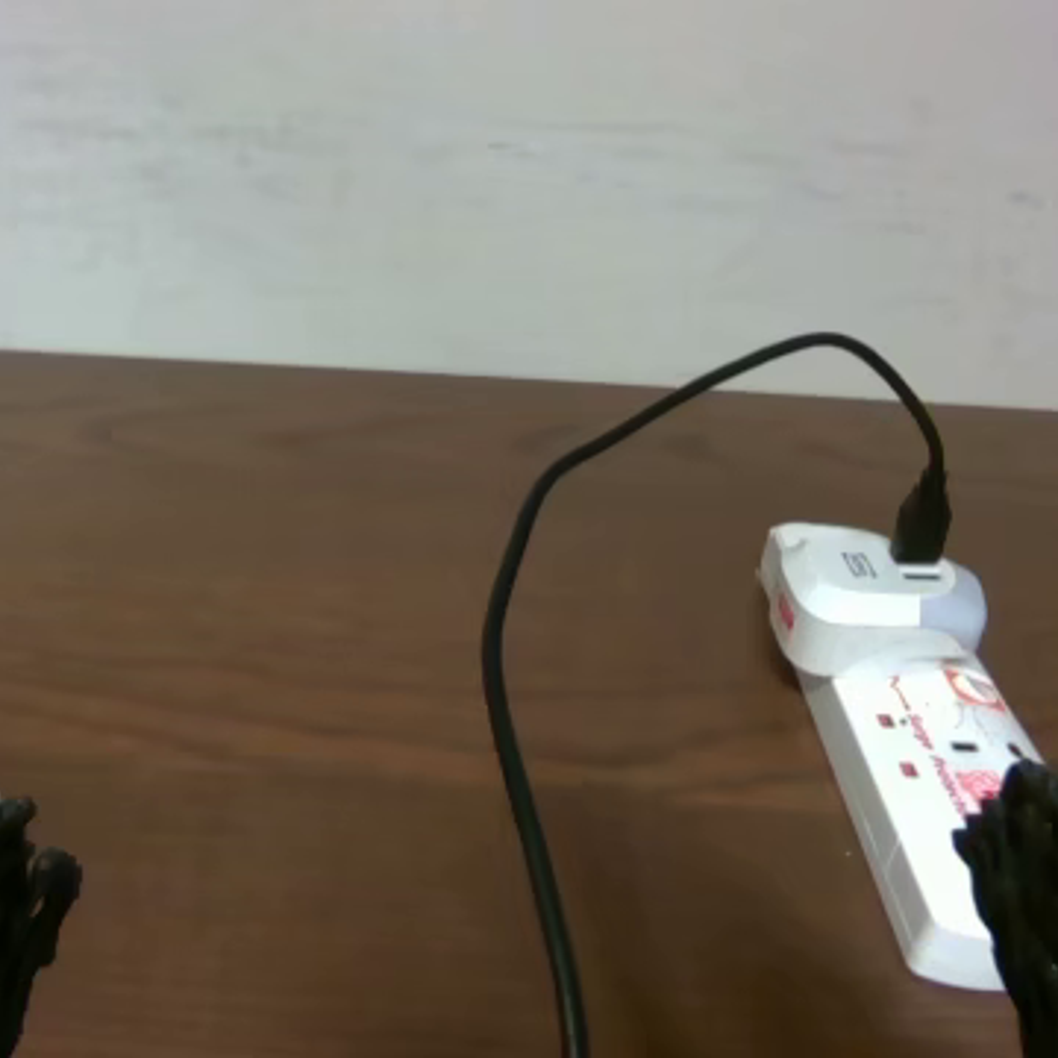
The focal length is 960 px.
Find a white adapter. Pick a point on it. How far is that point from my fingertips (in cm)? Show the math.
Where the fingertips would meet: pixel (477, 874), depth ≈ 9.5 cm
White adapter: pixel (877, 621), depth ≈ 34.9 cm
Forward = object depth - fingertip depth = 34.9 - 9.5 = 25.4 cm
Right of the fingertips ≈ 14.6 cm
Down from the fingertips ≈ 0.1 cm
Straight-line distance = sqrt(forward^2 + right^2 + down^2) = sqrt(25.4^2 + 14.6^2 + 0.1^2) = 29.3 cm
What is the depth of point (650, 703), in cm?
35.7
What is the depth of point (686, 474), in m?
0.51
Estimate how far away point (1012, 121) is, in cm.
52.6
